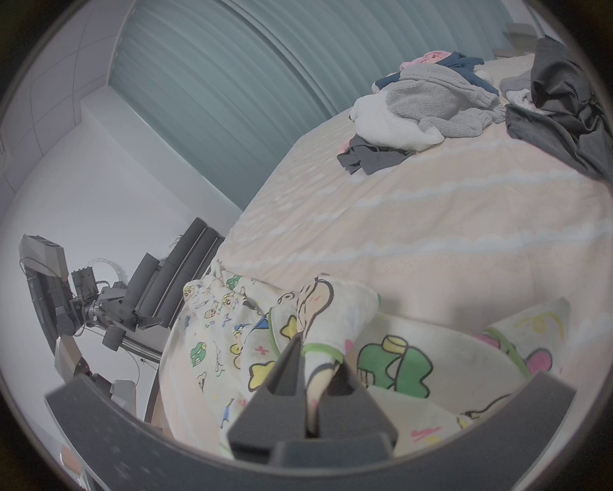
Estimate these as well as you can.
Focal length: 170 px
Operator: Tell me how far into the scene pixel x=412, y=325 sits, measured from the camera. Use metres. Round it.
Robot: 0.10
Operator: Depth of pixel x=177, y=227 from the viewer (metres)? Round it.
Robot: 1.58
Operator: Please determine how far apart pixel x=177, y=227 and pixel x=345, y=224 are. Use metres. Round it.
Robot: 2.05
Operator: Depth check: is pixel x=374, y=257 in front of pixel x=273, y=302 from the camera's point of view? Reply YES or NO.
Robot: YES
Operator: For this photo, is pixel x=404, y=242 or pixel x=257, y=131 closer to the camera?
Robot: pixel x=404, y=242
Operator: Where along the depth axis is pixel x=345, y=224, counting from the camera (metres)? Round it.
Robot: 0.21
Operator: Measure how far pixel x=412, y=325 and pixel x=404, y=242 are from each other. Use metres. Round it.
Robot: 0.08
